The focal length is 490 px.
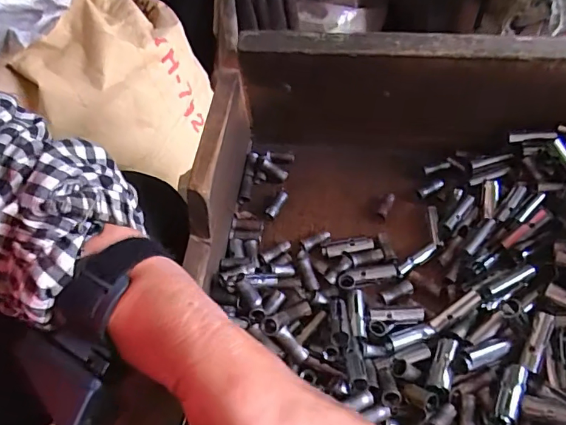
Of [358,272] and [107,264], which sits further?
[358,272]

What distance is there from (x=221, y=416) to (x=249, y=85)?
0.277 metres

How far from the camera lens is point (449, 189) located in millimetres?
402

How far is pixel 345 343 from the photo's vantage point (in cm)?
31.3

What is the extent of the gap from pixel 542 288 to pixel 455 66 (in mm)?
167

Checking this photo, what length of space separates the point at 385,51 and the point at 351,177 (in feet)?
0.375

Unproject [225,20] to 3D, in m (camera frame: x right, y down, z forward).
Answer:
(-0.102, -0.336, 0.847)

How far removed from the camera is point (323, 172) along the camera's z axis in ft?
1.426

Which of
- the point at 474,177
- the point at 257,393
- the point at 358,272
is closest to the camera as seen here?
the point at 257,393

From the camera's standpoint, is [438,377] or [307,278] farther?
[307,278]

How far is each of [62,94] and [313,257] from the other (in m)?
0.354

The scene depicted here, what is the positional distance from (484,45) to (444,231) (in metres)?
0.138

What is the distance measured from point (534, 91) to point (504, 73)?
0.032 m

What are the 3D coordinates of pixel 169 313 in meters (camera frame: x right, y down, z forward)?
(-0.054, 0.048, 0.231)

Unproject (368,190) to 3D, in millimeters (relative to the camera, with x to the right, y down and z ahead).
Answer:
(73, -19, 417)

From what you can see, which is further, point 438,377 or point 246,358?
point 438,377

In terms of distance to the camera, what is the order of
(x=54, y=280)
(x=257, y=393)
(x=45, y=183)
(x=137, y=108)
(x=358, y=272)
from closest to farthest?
(x=257, y=393)
(x=54, y=280)
(x=45, y=183)
(x=358, y=272)
(x=137, y=108)

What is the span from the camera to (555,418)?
27.4 centimetres

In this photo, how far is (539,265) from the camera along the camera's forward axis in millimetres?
331

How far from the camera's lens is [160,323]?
0.753 feet

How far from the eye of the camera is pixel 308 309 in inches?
13.43

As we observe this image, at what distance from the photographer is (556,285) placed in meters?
0.321

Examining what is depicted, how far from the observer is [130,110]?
0.600 metres
